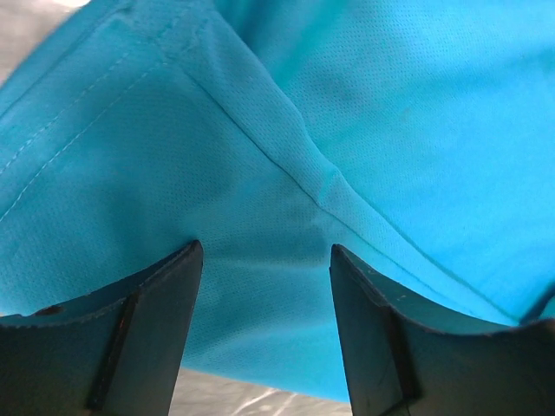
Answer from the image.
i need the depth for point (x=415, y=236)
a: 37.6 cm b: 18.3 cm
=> b
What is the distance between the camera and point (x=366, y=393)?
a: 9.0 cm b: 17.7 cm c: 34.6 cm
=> a
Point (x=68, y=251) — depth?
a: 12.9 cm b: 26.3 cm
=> a
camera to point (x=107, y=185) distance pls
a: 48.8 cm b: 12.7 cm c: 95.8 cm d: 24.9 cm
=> b
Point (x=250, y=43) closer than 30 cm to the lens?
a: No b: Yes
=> b
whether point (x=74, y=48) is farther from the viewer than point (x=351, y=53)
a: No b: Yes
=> a
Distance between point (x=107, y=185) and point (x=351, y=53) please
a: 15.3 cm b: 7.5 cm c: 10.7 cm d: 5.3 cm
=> c
